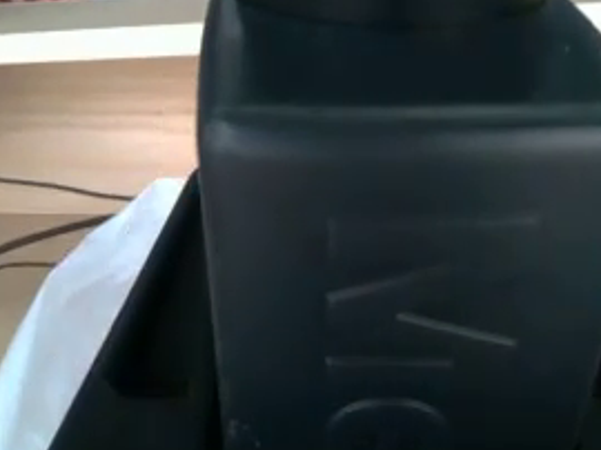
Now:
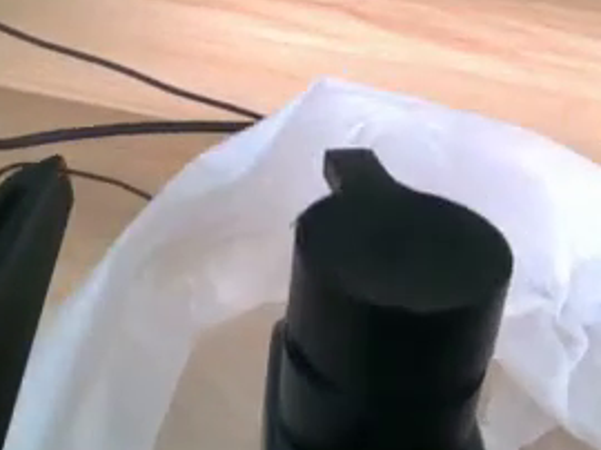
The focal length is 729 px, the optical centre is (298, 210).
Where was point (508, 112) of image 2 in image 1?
hidden
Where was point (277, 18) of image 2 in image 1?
[171, 126]
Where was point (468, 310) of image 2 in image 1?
moved
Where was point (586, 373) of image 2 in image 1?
hidden
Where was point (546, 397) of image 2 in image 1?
hidden
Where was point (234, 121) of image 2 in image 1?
hidden
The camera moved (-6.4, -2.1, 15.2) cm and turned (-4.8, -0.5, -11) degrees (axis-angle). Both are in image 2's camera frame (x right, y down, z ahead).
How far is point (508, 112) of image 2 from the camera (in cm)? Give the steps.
Same point in image 1: hidden, so can't triangulate
Depth ≈ 40.3 cm
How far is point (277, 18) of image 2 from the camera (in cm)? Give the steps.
Same point in image 1: (171, 126)
Lens distortion: small
Without the rotation = (171, 126) rotated by (4.8, 0.5, 11) degrees = (200, 41)
Parallax in x = 200 − 277 = -77 px
Pixels from centre = 200 − 298 = -98 px
Depth = (focal length × move right − pixels from centre × move ahead) ÷ parallax = (729 × (-6.4) − (-98) × 15.2) ÷ (-77) = (-4665.6 − (-1489.6)) ÷ (-77) = -3176 ÷ (-77) = 41.2 cm
